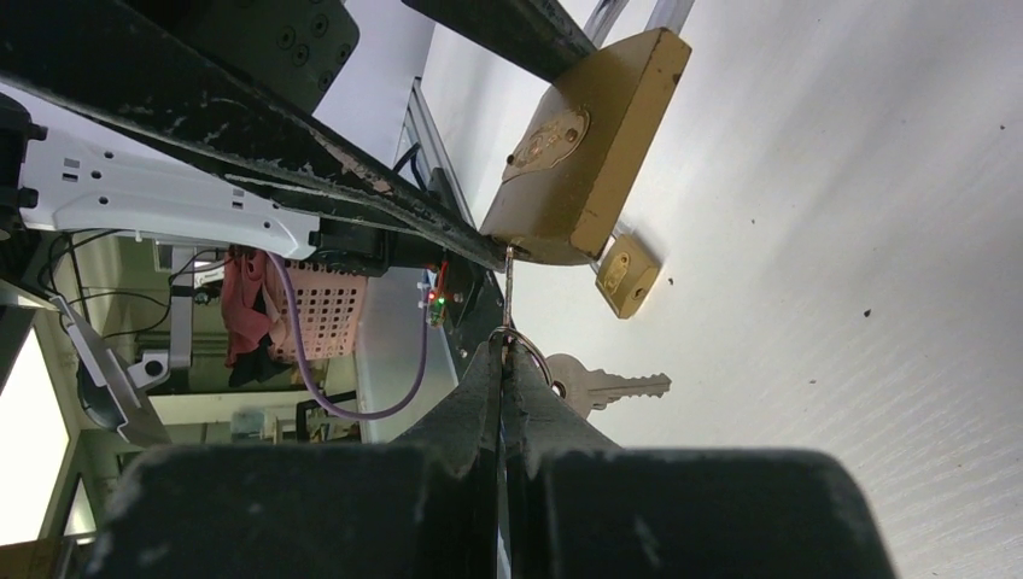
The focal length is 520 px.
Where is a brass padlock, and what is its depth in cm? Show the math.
Pixel: (626, 276)
Edges: (608, 303), (644, 247)
Apparent size = sqrt((644 - 608)^2 + (303 - 247)^2) = 67 px
Actual size: about 3.7 cm
Distance = focal length * actual size / apparent size = 520 * 3.7 / 67 = 28.7 cm
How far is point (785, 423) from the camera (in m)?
0.204
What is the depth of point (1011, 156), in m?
0.147
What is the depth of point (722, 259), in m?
0.237
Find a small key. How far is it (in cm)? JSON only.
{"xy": [588, 389], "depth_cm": 14.3}
